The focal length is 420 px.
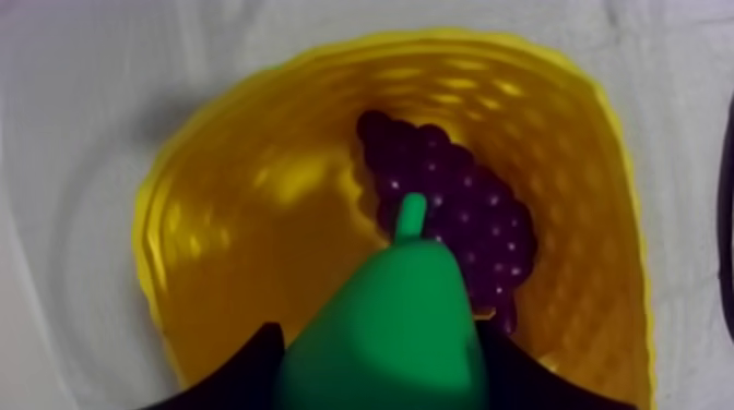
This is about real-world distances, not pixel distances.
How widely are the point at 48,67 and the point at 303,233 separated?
26.8cm

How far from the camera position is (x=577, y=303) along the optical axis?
192 millimetres

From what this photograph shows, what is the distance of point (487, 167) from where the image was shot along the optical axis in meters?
0.215

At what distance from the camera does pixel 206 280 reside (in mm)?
185

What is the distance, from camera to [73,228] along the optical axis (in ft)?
0.935

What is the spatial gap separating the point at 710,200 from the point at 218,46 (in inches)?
14.00

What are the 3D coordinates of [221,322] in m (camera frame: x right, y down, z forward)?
(-0.069, 0.054, 0.188)

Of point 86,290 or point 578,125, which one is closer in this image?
point 578,125

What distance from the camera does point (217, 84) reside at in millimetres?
258

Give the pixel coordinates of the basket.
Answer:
(218, 218)

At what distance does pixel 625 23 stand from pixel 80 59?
39.6 cm

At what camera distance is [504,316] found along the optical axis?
0.713 ft

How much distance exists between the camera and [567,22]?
0.731 feet

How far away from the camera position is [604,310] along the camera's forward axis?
0.172m

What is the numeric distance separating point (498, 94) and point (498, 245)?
7.8 centimetres

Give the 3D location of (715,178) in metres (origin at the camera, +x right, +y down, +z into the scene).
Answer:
(0.245, -0.022, 0.221)

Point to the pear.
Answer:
[389,334]

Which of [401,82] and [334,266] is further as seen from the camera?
[334,266]

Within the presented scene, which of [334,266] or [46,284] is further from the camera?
[46,284]
